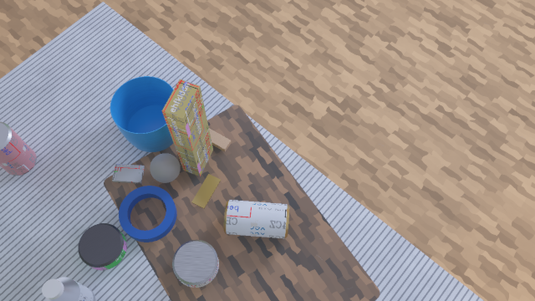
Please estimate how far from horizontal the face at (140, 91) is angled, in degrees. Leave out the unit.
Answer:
87
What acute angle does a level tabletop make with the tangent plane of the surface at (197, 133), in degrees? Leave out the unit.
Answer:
90
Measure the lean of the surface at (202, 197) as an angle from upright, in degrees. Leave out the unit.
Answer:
90
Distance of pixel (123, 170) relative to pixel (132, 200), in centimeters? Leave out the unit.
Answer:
8
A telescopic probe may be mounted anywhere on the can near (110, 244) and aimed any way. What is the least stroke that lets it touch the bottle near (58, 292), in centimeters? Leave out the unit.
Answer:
4
